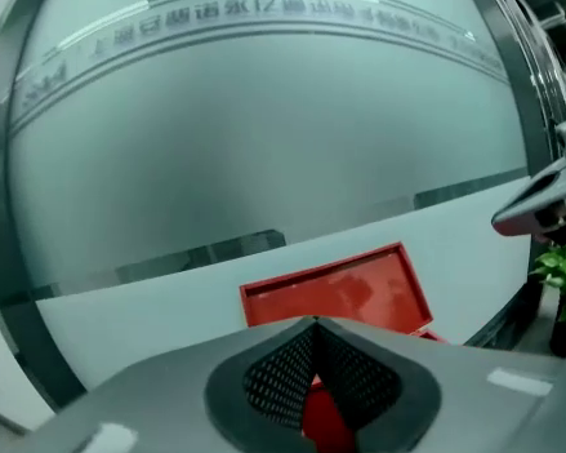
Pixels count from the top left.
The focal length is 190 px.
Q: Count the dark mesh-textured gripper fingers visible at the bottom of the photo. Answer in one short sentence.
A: There are two mesh-textured gripper fingers.
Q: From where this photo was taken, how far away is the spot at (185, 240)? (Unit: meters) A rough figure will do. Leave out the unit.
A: 0.34
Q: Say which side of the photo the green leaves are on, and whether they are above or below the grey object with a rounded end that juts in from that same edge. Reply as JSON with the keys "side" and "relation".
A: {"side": "right", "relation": "below"}
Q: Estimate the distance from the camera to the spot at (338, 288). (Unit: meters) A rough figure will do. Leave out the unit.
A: 0.37
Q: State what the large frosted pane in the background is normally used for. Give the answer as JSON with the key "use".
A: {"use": "dividing a space and giving privacy while letting light through"}
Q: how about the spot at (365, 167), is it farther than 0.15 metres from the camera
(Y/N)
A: Y.
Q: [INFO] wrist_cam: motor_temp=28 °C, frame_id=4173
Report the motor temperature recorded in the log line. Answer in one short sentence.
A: The motor temperature is 28 °C.
